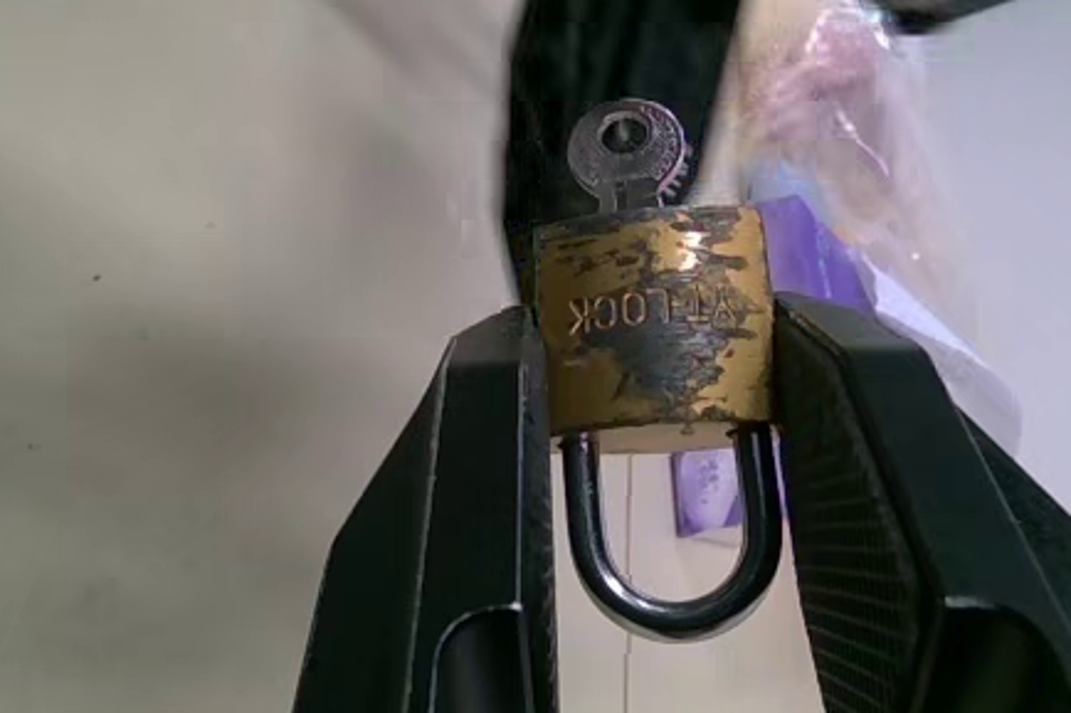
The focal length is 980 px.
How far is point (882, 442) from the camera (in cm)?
7.0
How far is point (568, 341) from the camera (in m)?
0.098
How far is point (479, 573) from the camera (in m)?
0.064
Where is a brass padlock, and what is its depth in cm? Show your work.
Location: (652, 297)
Opposite edges: (653, 208), (653, 452)
Apparent size = 452 - 208 = 244 px
Real size ≈ 2.5 cm
Distance = focal length · real size / apparent size = 980 · 2.5 / 244 = 10.0 cm
